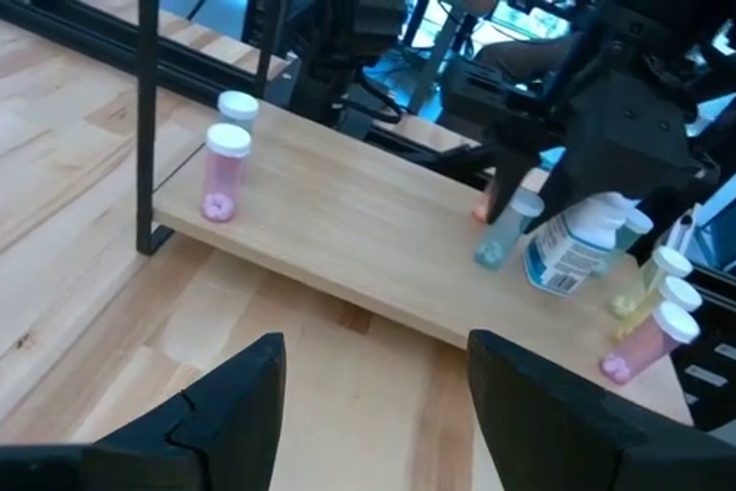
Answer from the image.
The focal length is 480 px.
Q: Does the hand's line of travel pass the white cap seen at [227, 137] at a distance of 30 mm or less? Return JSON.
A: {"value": false}
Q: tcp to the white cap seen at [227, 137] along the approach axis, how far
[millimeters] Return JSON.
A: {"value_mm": 200}
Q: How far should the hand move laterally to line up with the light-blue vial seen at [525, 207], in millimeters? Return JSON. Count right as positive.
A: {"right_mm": 125}
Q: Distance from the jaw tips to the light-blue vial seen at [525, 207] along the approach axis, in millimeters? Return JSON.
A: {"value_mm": 235}
